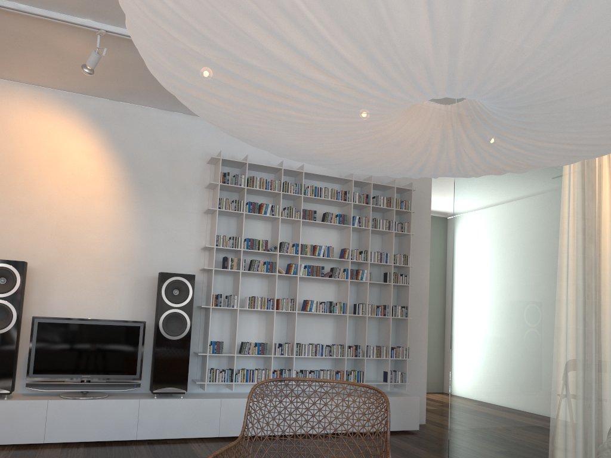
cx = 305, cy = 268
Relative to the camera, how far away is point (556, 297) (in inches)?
91.2

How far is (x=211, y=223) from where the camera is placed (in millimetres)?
4732

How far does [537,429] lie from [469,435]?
18.5 inches

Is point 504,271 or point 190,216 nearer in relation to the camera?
point 504,271

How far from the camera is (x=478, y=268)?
9.19 ft

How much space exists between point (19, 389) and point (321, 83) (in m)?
4.02

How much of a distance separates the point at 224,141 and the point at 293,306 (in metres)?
1.64

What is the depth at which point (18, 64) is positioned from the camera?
12.9 feet

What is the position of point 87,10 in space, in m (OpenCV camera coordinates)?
(-1.31, -1.56, 3.18)

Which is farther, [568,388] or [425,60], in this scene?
[568,388]

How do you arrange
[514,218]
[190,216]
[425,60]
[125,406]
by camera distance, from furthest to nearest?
1. [190,216]
2. [125,406]
3. [514,218]
4. [425,60]

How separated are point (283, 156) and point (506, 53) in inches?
33.7

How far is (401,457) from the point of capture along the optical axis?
13.1 ft

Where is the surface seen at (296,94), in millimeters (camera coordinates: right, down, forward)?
(-18, -357, 1081)

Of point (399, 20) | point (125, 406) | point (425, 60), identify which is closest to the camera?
point (399, 20)

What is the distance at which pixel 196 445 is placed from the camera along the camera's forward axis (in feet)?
13.3

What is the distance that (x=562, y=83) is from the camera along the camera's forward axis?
96cm

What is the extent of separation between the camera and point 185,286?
4.31 m

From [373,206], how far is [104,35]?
2766 mm

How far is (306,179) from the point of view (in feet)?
16.8

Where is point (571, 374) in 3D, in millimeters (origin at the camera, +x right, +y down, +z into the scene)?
(1116, 445, 2211)

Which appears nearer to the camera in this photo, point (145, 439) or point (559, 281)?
point (559, 281)

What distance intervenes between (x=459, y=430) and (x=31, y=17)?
3.54 m
